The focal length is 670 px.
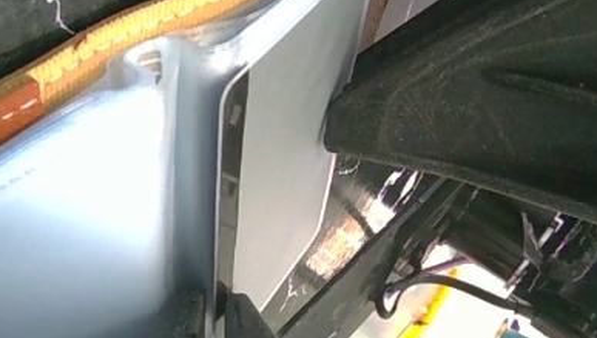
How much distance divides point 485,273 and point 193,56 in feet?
1.478

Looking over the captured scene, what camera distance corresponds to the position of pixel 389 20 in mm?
183

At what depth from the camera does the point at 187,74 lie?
11.9 cm

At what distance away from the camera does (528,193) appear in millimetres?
146

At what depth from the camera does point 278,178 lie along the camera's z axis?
17.1 centimetres

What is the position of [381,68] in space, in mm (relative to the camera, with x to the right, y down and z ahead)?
(17, -21, 148)

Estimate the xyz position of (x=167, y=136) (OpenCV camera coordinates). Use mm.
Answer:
(-25, -6, 125)

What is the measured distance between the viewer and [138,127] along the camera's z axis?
0.380ft

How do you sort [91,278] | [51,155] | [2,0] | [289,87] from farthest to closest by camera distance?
[289,87] → [91,278] → [51,155] → [2,0]

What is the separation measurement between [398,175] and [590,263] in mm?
184

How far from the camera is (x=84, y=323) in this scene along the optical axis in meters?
0.130

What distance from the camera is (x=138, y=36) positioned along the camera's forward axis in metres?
0.099

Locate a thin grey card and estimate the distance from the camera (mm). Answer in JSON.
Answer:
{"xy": [293, 153], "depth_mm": 170}

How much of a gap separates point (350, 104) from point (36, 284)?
0.255 feet

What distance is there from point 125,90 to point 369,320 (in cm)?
44.0

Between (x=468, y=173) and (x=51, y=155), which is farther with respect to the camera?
(x=468, y=173)

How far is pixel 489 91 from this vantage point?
0.143 metres
